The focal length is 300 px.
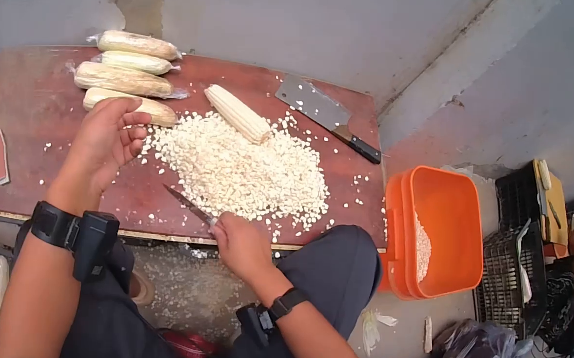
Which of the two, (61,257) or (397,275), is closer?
(61,257)

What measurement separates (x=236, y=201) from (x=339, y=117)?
33.1 centimetres

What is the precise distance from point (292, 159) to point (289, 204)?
9.2cm

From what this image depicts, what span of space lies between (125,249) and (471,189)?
0.888 m

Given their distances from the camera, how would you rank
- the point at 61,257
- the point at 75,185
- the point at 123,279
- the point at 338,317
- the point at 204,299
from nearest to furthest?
the point at 61,257 → the point at 75,185 → the point at 123,279 → the point at 338,317 → the point at 204,299

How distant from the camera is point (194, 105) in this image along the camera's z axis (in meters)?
0.564

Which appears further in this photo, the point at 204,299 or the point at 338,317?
the point at 204,299

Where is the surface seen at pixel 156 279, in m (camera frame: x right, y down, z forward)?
(-0.327, 0.263, 0.684)

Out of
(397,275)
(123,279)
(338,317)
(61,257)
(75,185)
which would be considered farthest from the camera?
(397,275)

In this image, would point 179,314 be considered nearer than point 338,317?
No

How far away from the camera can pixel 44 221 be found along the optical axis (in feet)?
0.667

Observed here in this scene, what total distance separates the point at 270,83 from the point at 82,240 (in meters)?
0.534

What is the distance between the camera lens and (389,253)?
0.657 m

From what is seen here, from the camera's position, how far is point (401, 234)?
0.632m

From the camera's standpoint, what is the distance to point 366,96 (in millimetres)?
770

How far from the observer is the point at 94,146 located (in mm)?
238

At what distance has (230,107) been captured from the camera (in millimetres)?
549

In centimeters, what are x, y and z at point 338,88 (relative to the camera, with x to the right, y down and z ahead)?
(13.7, -22.8, 73.2)

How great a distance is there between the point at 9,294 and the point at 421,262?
989 mm

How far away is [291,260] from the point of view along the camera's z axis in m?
0.552

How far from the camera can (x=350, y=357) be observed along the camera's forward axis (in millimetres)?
357

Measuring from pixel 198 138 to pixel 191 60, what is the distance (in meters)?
0.199

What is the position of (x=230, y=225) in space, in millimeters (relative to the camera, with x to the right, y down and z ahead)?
(-88, 73, 461)
